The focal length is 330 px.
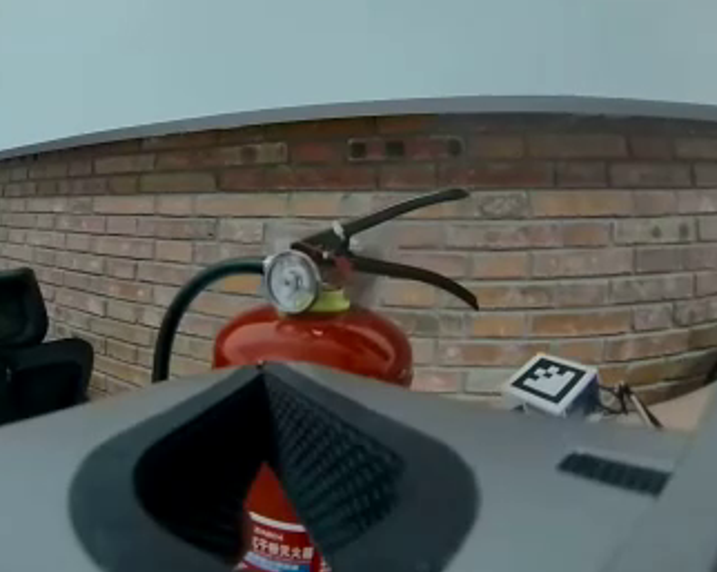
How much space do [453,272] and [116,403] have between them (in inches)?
26.46

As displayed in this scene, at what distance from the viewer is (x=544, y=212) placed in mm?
665

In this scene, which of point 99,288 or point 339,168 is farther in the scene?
point 99,288

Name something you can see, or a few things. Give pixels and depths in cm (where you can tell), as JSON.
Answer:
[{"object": "extinguisher", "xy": [315, 341], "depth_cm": 19.0}, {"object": "brick wall", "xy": [620, 270]}]

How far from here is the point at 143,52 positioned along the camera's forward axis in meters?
0.512

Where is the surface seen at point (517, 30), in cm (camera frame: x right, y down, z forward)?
(30.6, -41.1, 47.7)

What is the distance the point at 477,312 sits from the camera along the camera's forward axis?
2.315ft

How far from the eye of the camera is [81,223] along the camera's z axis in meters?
0.752

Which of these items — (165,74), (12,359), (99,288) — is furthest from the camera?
(99,288)

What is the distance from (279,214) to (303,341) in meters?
0.562

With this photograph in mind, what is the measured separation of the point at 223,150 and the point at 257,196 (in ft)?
0.476

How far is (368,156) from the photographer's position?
0.670 metres

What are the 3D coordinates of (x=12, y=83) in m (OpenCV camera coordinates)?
(-1.036, -0.576, 0.539)

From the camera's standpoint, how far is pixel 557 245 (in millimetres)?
674

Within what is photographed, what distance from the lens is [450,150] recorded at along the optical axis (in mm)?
656

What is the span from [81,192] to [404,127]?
3.001ft

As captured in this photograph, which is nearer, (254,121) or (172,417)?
(172,417)

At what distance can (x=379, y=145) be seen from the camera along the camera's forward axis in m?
0.664
